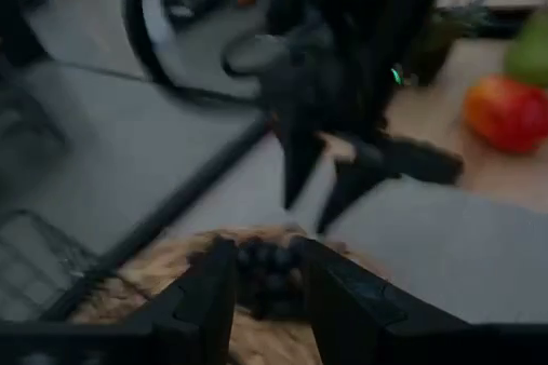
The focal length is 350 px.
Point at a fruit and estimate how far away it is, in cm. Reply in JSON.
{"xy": [508, 107], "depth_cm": 36.4}
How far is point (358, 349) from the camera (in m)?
0.068
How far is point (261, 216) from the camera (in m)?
0.417
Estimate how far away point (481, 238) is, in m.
0.322
